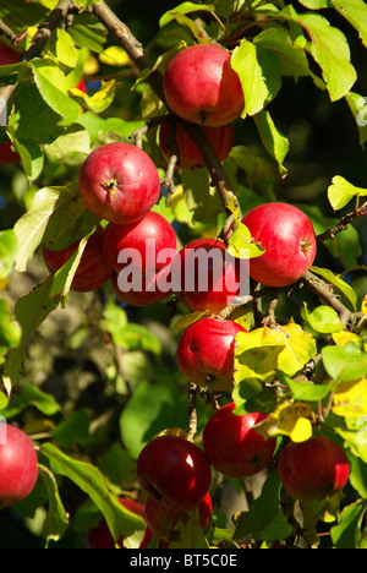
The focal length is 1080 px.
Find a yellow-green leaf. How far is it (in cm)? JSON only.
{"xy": [296, 349], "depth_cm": 72.4}
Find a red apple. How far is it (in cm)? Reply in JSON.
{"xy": [280, 243], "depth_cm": 75.8}
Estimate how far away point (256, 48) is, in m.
0.812
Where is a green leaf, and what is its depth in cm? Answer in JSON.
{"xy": [97, 494], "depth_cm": 85.1}
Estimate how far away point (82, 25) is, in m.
0.983
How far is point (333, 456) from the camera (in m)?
0.713
